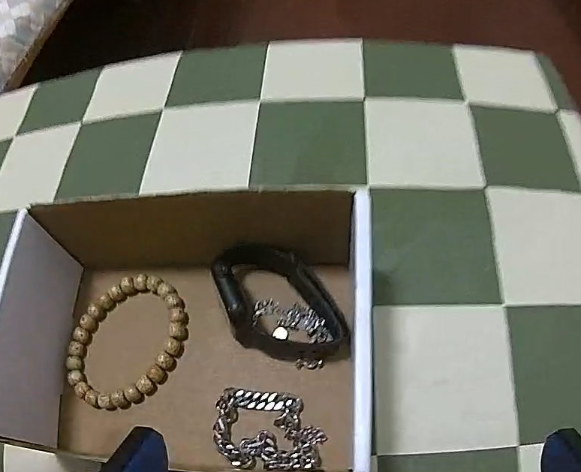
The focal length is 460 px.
The point at <368, 250> has a depth from the camera of 18.8cm.
The point at <368, 250> lies at a distance from the point at <303, 455> of about 10.9cm.
The distance between the camera and the point at <361, 466> comes out to 14.6cm.
Along the camera's viewing axis, the point at <438, 5> is 111.7cm out.
The depth of the point at <182, 85> is 35.8cm.
From the lens, the point at <303, 455> is about 21.3cm away.
